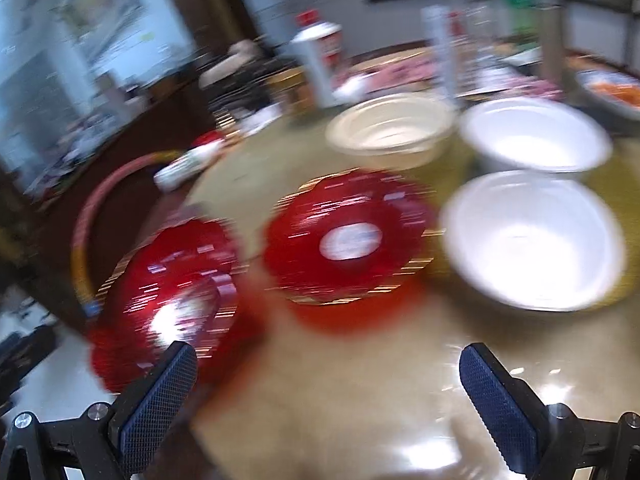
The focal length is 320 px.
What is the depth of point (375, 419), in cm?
21.4
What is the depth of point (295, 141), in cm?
53.9
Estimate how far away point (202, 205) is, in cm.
49.2
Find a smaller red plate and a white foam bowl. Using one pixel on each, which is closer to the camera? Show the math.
Smaller red plate: pixel (343, 238), depth ≈ 30.0 cm
White foam bowl: pixel (536, 241), depth ≈ 22.3 cm
Depths: 22.3 < 30.0
Answer: white foam bowl
